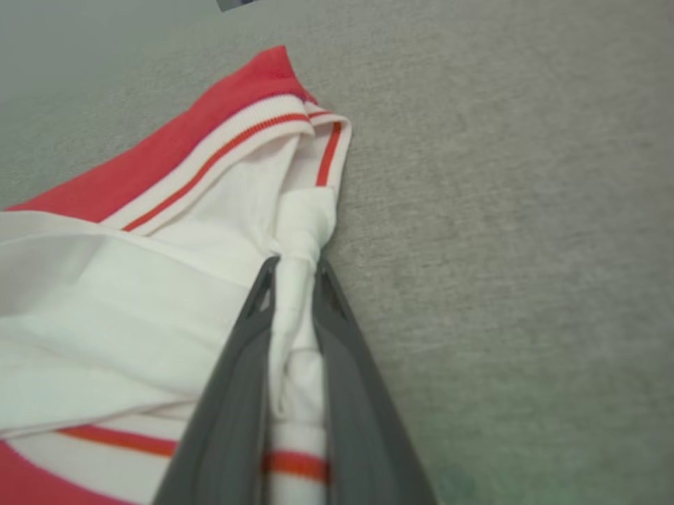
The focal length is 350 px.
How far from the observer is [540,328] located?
0.08 m

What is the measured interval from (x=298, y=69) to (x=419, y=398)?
0.15 m

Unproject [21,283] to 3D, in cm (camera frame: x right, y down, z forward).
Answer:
(-10.7, 1.1, 10.4)

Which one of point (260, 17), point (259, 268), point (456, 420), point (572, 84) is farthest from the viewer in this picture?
point (260, 17)

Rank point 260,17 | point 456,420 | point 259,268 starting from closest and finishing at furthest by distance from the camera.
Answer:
1. point 456,420
2. point 259,268
3. point 260,17

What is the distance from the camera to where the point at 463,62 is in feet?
0.45

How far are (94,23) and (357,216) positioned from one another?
65.2 cm

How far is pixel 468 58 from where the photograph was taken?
13.8 cm

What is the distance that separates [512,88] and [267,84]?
85 mm

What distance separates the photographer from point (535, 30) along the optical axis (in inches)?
5.52

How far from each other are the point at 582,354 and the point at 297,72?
0.15 meters

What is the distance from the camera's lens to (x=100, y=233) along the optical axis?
0.11 meters

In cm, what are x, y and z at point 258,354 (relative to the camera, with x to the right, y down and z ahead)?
(-1.6, 2.1, 7.0)

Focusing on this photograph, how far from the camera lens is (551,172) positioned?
0.10 m

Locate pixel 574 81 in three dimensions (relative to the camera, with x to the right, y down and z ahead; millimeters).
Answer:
(79, -57, 120)

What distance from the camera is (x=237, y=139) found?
109mm

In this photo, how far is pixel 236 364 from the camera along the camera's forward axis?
68 millimetres

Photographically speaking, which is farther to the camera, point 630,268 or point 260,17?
point 260,17

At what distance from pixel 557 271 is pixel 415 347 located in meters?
0.04

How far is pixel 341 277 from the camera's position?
9.8cm

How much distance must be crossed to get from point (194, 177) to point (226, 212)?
20 millimetres

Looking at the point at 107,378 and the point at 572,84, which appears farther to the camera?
the point at 572,84
